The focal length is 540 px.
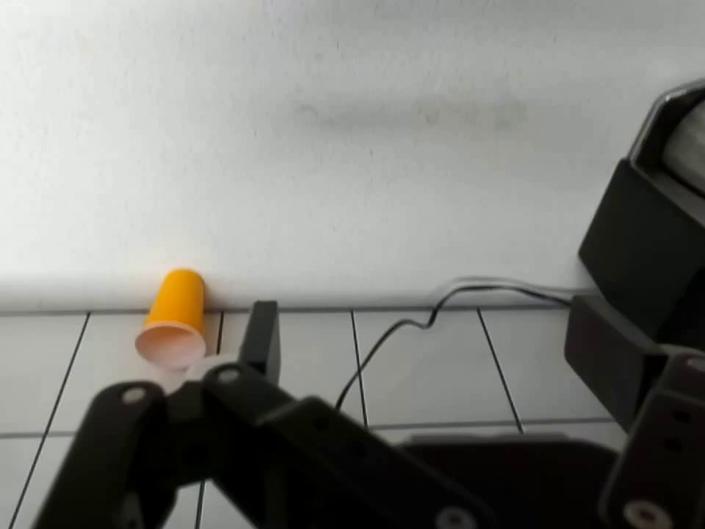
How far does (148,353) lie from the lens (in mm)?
703

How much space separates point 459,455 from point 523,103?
61.8 cm

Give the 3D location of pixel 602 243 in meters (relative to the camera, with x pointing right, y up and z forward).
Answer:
(0.340, 0.029, 0.752)

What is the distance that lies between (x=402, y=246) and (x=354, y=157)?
16.5 centimetres

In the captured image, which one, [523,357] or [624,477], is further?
[523,357]

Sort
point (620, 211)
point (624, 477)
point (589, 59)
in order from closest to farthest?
1. point (624, 477)
2. point (589, 59)
3. point (620, 211)

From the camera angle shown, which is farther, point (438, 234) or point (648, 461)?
point (438, 234)

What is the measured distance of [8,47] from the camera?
1.762ft

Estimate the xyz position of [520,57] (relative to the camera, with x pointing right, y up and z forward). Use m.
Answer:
(0.184, 0.229, 0.602)

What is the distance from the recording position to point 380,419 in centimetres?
71.6

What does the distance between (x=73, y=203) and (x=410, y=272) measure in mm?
474

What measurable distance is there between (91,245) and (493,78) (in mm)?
560

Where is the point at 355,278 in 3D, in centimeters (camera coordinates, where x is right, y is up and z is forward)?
(0.4, -2.0, 80.5)

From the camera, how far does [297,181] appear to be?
68.2 cm

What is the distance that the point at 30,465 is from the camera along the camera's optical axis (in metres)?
0.622

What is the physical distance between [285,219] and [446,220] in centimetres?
22.1

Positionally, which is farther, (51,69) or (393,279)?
(393,279)

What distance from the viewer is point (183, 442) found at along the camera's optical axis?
10.8 cm

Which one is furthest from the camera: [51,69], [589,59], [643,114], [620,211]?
[620,211]

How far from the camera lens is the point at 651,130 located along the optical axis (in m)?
0.666

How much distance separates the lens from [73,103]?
0.584m

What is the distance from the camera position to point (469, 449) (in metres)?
0.094

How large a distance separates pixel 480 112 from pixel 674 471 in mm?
611
